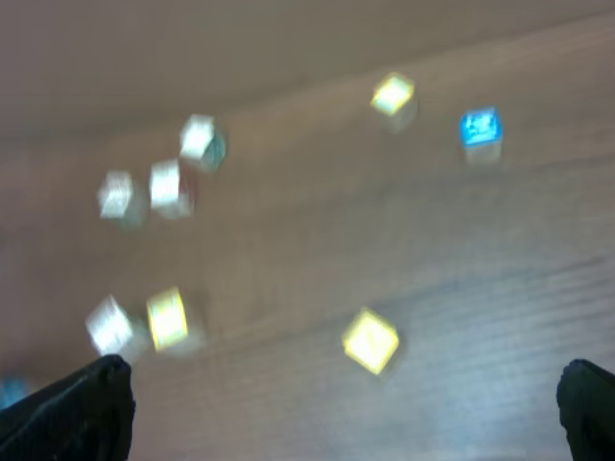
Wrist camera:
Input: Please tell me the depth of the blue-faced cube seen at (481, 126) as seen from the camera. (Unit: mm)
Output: Close to 352 mm.
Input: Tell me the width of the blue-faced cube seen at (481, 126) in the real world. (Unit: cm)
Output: Close to 3.2 cm.
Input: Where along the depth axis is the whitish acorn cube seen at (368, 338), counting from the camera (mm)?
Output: I'd say 296 mm.
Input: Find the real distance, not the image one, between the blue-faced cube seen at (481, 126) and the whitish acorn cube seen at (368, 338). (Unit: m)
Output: Looks like 0.193 m.
